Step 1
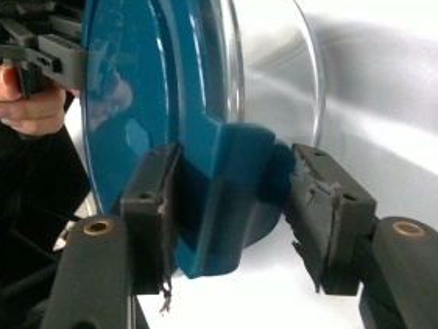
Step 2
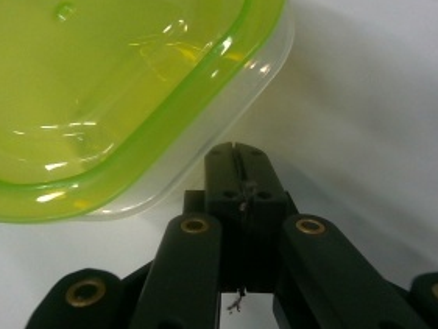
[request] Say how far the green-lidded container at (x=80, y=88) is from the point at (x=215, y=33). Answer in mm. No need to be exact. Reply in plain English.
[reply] 65 mm
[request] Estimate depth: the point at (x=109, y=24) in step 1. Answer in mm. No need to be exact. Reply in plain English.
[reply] The camera is 155 mm from the point at (x=109, y=24) in step 1.
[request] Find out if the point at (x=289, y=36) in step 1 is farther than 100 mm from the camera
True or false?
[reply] true
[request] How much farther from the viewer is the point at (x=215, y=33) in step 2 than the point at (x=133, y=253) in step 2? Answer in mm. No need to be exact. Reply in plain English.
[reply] The gap is 29 mm.
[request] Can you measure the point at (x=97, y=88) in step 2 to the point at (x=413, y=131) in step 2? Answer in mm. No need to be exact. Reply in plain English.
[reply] Close to 122 mm.
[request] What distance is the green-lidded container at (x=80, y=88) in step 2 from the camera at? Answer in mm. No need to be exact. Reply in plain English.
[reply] Roughly 148 mm from the viewpoint.
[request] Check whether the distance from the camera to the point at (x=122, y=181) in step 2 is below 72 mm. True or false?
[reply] false
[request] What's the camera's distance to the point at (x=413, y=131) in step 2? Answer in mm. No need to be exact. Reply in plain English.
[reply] Its depth is about 113 mm.
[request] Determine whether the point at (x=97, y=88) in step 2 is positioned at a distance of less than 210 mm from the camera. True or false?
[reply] true
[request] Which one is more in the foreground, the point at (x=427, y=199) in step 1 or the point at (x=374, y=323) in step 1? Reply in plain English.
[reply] The point at (x=374, y=323) in step 1 is closest.
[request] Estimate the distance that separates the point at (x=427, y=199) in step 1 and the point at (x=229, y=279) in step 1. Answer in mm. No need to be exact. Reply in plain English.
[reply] Just about 95 mm.
